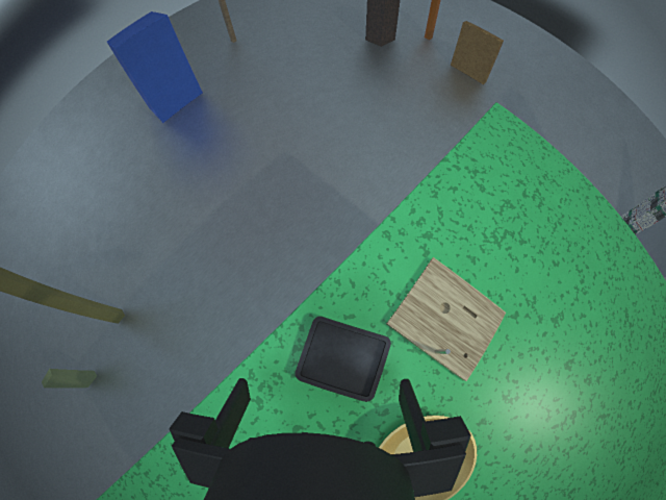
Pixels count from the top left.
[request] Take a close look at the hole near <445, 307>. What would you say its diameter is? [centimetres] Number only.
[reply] 1.4
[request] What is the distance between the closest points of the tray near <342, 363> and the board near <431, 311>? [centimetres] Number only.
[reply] 1.3
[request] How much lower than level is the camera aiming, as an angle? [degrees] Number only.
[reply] 70
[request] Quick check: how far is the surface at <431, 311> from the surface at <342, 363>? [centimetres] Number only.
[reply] 12.2
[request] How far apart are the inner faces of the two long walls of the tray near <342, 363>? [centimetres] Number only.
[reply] 6.8
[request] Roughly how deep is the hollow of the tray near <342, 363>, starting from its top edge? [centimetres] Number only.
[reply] 0.8
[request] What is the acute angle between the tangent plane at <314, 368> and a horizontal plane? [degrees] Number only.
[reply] 0
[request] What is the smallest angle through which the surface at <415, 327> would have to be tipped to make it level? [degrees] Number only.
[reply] 0
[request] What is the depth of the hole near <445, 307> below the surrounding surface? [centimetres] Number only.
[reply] 0.6
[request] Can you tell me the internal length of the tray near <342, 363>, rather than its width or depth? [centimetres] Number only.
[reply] 8.2
